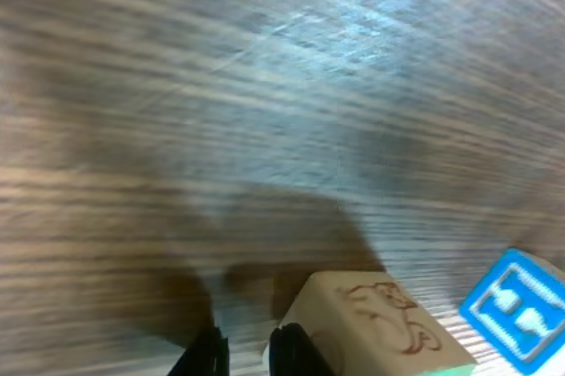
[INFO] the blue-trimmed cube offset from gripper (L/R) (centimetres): right: 8.9
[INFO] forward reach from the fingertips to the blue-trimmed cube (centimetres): 3.3
